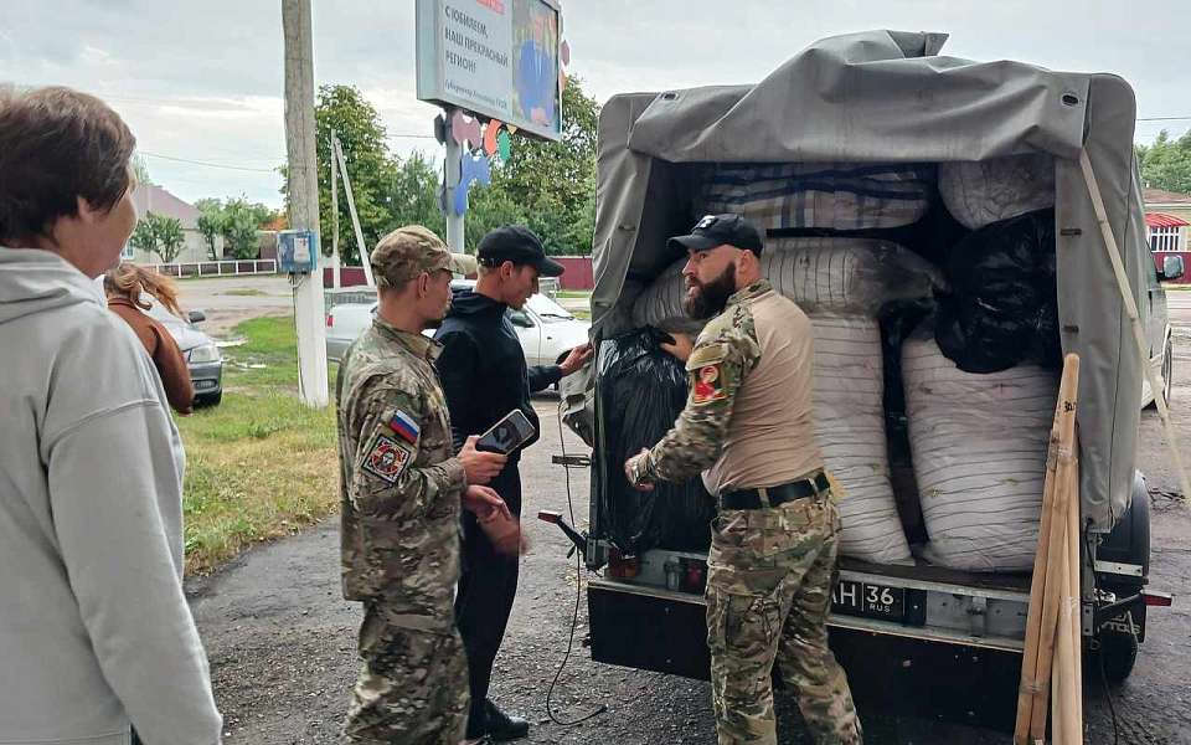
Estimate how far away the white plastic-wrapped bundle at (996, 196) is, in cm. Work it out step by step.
Endpoints: (941, 198), (1055, 185)
Actual size ≈ 38.7 cm
Size in pixels = √((1055 − 941)² + (198 − 185)²) = 115 px
Focal length ≈ 920 px
Depth = focal length × actual size / size in pixels = 920 × 38.7 / 115 = 309.6 cm
